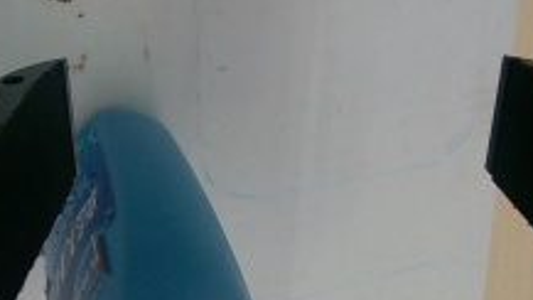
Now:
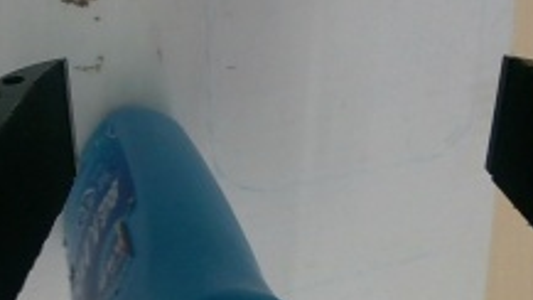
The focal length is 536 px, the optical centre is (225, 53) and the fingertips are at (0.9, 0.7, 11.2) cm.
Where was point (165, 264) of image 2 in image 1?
[146, 283]
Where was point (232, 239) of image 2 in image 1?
[217, 257]
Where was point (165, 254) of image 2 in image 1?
[146, 272]
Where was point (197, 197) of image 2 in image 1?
[183, 209]
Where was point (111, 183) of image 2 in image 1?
[91, 191]
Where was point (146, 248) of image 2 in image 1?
[122, 267]
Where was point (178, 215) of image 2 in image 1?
[161, 228]
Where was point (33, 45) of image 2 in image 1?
[11, 42]
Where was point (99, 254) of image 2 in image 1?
[74, 269]
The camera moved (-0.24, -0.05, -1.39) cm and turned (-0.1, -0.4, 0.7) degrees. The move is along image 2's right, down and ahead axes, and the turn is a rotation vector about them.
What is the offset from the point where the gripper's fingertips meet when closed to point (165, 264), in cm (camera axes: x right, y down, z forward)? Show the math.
In image 1: (146, 283)
Lens distortion: small
Without the rotation = (146, 283) rotated by (0.1, 0.4, -0.7) degrees = (153, 283)
Disparity in y = 283 − 264 = 19 px
Pixels from centre = 283 − 53 = 230 px
Depth = (focal length × move down − pixels from centre × move ahead) ÷ disparity = (536 × (-0.05) − 230 × (-1.39)) ÷ 19 = (-26.8 − (-319.7)) ÷ 19 = 292.9 ÷ 19 = 15.4 cm
Right of the camera = (x − centre x) × depth ÷ focal length = (165 − 225) × 15.4 ÷ 536 = -1.7 cm
Down from the camera = (y − centre y) × depth ÷ focal length = (264 − 53) × 15.4 ÷ 536 = 6.1 cm
Offset = (right, down, depth) − fingertips = (-1.7, 6.1, 15.4) − (0.9, 0.7, 11.2) = (-2.6, 5.4, 4.2) cm
Between the fingers? no
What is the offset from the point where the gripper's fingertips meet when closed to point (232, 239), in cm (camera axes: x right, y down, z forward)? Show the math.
In image 1: (217, 257)
Lens distortion: small
Without the rotation = (217, 257) rotated by (0.1, 0.4, -0.7) degrees = (223, 256)
Disparity in y = 256 − 239 = 17 px
Pixels from centre = 256 − 53 = 203 px
Depth = (focal length × move down − pixels from centre × move ahead) ÷ disparity = (536 × (-0.05) − 203 × (-1.39)) ÷ 17 = (-26.8 − (-282.17)) ÷ 17 = 255.37 ÷ 17 = 15.0 cm
Right of the camera = (x − centre x) × depth ÷ focal length = (232 − 225) × 15.0 ÷ 536 = 0.2 cm
Down from the camera = (y − centre y) × depth ÷ focal length = (239 − 53) × 15.0 ÷ 536 = 5.2 cm
Offset = (right, down, depth) − fingertips = (0.2, 5.2, 15.0) − (0.9, 0.7, 11.2) = (-0.7, 4.5, 3.8) cm
Between the fingers? no
